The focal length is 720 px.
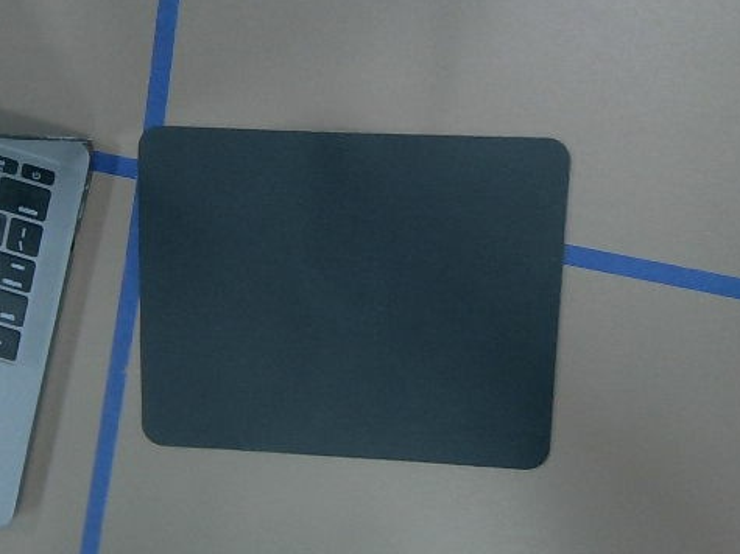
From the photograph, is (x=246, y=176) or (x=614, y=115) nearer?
(x=614, y=115)

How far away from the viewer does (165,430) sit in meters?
0.399

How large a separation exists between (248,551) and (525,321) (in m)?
0.198

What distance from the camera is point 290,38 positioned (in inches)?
14.06

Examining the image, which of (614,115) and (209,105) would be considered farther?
(209,105)

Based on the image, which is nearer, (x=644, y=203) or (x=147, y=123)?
(x=644, y=203)

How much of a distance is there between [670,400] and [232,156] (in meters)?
0.256

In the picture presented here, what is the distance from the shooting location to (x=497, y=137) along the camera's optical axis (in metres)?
0.353

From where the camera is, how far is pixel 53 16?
0.369 m

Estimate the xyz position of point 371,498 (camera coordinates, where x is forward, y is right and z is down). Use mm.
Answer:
(391, 1, 119)

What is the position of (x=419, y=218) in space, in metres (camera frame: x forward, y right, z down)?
(0.364, 0.025, -0.030)

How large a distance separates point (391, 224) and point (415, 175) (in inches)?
1.10

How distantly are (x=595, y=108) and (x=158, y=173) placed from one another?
0.739 feet

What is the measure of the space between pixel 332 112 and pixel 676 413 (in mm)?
232

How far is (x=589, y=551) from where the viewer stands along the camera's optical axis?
0.382 meters

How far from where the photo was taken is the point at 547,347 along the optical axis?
36.7 cm

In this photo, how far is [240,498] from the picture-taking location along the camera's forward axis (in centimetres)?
40.0

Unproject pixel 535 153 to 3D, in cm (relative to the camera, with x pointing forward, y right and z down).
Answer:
(35.2, 8.2, -6.1)

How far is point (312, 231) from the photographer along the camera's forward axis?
0.371m

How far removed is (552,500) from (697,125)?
0.670 ft

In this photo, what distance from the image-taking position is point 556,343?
36.6 centimetres
